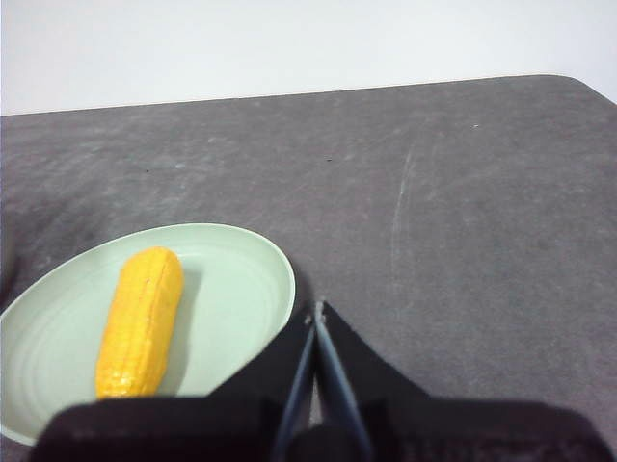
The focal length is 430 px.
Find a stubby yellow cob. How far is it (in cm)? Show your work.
Position in the image: (131, 365)
Opposite edges: (108, 318), (172, 331)
Size in the image = √((172 - 108)² + (331 - 318)²) = 65 px
Actual size ≈ 3.9 cm
Depth = focal length · actual size / size in the image = 430 · 3.9 / 65 = 25.8 cm
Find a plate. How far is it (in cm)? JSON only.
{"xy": [238, 294], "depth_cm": 32.2}
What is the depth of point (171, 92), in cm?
77.4
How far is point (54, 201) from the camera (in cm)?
49.3
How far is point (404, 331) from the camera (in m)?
0.284
